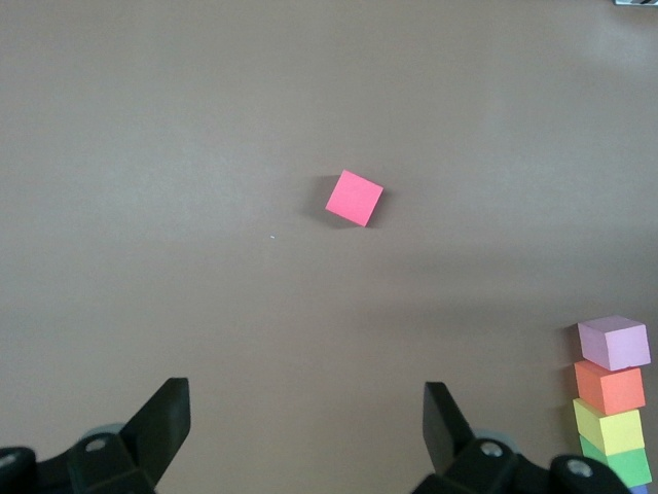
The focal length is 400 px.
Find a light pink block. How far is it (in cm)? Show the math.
Position in the image: (355, 196)
Opposite edges: (334, 188), (374, 207)
Size in the image = sqrt((374 - 334)**2 + (207 - 188)**2) = 44 px
Physical size ~ 6.1 cm
Depth = focal length * physical size / size in the image = 400 * 6.1 / 44 = 55.5 cm
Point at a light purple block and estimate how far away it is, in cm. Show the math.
Position in the image: (613, 342)
Opposite edges: (610, 317), (618, 368)
Size in the image = sqrt((618 - 610)**2 + (368 - 317)**2) = 52 px
Physical size ~ 7.8 cm
Depth = focal length * physical size / size in the image = 400 * 7.8 / 52 = 60.0 cm
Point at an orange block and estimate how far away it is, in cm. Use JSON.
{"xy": [615, 391], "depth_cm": 59.3}
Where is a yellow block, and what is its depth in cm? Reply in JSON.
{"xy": [615, 432], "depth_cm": 59.9}
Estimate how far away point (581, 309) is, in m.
0.631
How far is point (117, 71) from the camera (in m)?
0.576
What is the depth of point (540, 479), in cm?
10.0
